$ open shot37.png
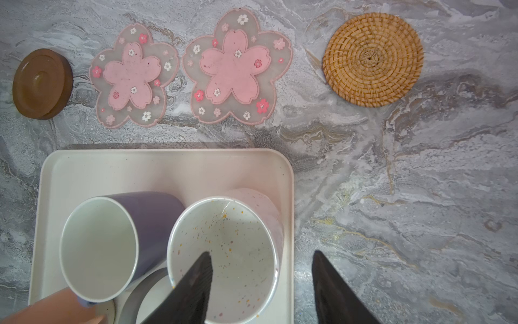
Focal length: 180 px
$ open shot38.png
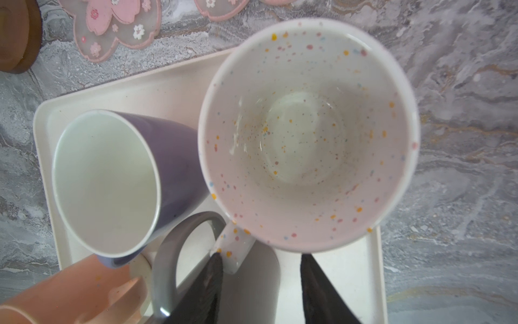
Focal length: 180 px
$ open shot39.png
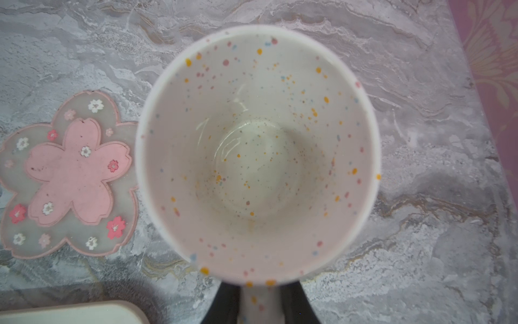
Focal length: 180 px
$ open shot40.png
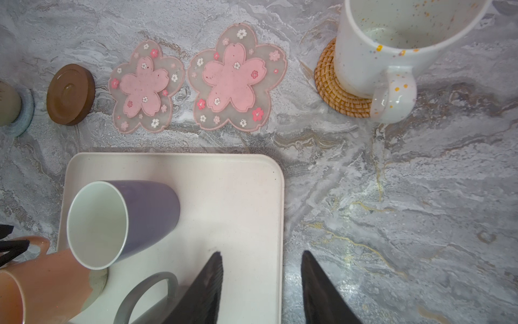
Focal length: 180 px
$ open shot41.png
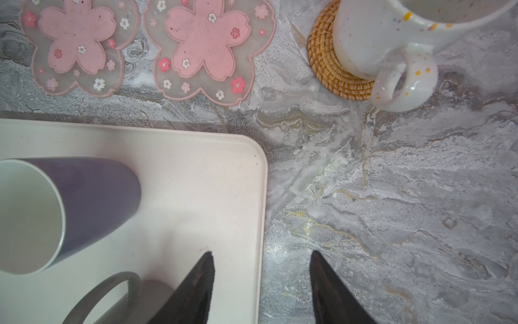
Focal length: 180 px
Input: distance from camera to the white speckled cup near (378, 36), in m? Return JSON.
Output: {"result_m": 0.123}
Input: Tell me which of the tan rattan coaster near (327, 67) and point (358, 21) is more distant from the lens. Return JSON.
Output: {"result": "tan rattan coaster near (327, 67)"}
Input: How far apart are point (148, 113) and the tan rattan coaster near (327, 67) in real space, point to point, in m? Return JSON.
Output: {"result_m": 0.214}
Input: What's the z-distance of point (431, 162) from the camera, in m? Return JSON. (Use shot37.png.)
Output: {"result_m": 0.201}
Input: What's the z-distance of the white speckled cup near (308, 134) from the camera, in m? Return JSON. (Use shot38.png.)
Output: {"result_m": 0.149}
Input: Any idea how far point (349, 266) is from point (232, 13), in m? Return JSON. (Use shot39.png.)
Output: {"result_m": 0.285}
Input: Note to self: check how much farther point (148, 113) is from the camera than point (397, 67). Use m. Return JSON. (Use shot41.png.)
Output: {"result_m": 0.084}
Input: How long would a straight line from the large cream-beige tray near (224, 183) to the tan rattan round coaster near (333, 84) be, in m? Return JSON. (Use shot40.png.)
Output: {"result_m": 0.186}
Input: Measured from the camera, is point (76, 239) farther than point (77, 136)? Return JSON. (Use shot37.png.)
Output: {"result": false}
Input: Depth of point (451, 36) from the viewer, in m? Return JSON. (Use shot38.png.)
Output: {"result_m": 0.137}
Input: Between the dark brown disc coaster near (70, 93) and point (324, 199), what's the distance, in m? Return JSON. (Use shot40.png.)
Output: {"result_m": 0.478}
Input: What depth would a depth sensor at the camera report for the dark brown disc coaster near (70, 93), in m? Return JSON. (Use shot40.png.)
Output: {"result_m": 0.342}
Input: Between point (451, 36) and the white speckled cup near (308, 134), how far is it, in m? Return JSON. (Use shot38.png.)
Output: {"result_m": 0.125}
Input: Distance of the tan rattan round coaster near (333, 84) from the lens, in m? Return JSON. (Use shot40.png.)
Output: {"result_m": 0.227}
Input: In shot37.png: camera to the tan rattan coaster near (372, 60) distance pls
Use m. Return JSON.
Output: {"result_m": 0.215}
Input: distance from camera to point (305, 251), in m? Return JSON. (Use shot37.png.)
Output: {"result_m": 0.217}
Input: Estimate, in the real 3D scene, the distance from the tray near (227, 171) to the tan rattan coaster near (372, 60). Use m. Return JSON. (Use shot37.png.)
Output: {"result_m": 0.216}
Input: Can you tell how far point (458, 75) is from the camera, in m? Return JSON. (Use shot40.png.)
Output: {"result_m": 0.200}
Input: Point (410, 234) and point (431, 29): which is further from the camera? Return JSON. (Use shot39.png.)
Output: {"result": "point (431, 29)"}
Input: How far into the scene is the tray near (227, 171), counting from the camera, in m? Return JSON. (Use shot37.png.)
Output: {"result_m": 0.238}
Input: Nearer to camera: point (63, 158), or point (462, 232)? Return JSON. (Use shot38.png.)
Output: {"result": "point (63, 158)"}
